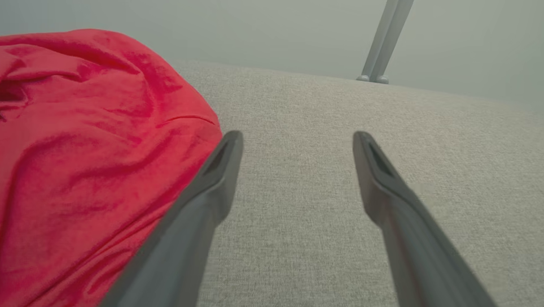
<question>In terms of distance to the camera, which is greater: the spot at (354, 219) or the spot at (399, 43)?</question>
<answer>the spot at (399, 43)</answer>
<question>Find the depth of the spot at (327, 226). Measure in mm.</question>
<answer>218 millimeters</answer>
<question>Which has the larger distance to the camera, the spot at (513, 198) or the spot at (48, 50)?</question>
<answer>the spot at (513, 198)</answer>
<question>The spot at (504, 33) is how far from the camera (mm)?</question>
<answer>681 millimeters</answer>
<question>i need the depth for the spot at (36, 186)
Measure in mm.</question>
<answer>149 millimeters</answer>
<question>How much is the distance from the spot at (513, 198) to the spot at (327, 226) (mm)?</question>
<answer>208 millimeters</answer>
